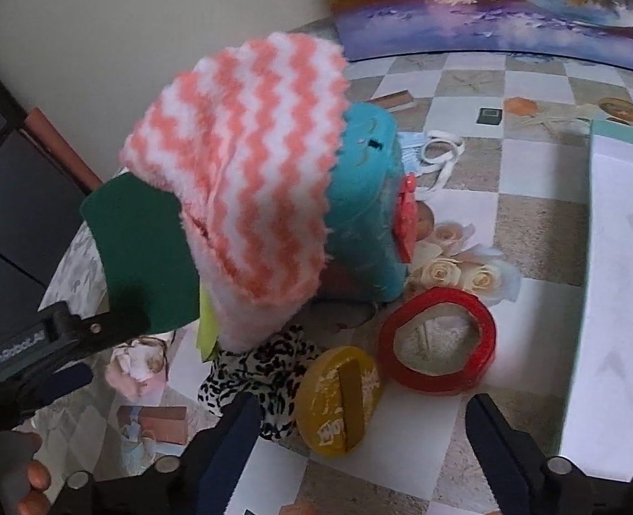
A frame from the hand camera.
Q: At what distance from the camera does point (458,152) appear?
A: 22 cm
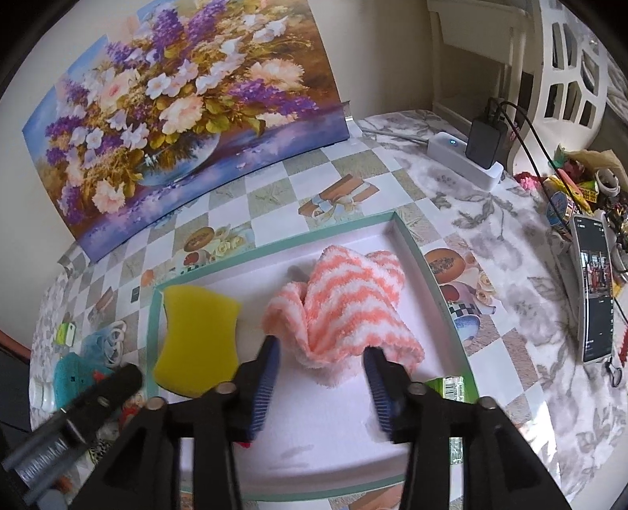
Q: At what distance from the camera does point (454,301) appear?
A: 20 cm
